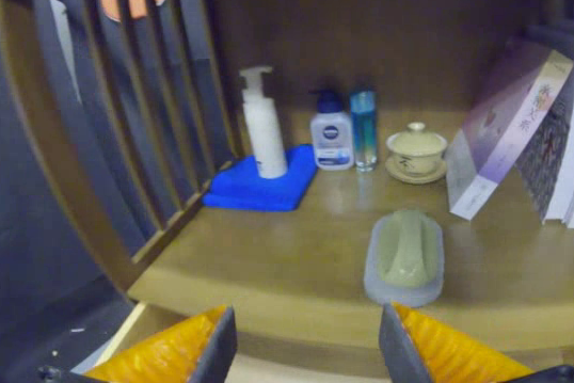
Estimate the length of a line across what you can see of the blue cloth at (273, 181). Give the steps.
Real size ≈ 16.4 cm
Opposite edges: (204, 197), (314, 173)
Size in the image = sqrt((314 - 204)^2 + (197 - 173)^2) = 113 px
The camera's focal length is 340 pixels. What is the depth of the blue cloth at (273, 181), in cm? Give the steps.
Depth = focal length * real size / size in the image = 340 * 16.4 / 113 = 49.3 cm
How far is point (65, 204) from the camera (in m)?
0.260
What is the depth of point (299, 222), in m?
0.421
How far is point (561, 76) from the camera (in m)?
0.257
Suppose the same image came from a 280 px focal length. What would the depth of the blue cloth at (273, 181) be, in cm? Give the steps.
Depth = focal length * real size / size in the image = 280 * 16.4 / 113 = 40.6 cm
